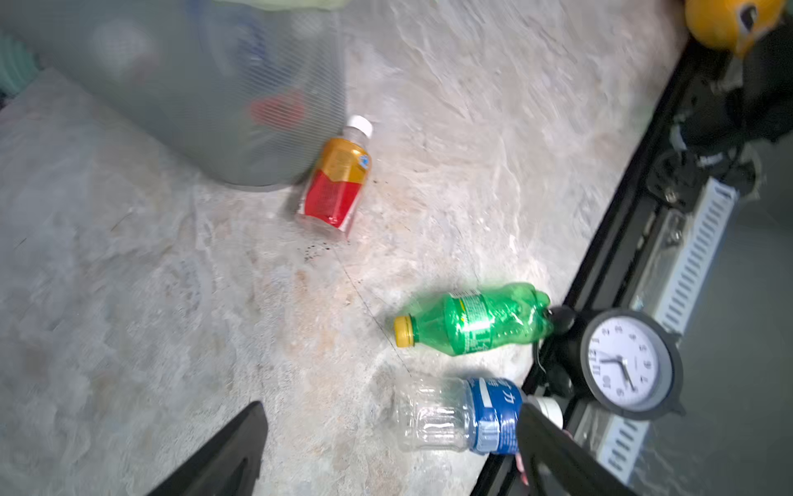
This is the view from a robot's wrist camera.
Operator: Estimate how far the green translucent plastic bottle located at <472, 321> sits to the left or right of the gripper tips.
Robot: Probably 7.9 centimetres to the right.
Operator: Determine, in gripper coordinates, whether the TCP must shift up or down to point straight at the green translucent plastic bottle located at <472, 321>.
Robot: It's down.
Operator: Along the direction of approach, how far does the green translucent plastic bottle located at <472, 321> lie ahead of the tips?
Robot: About 15.1 centimetres.
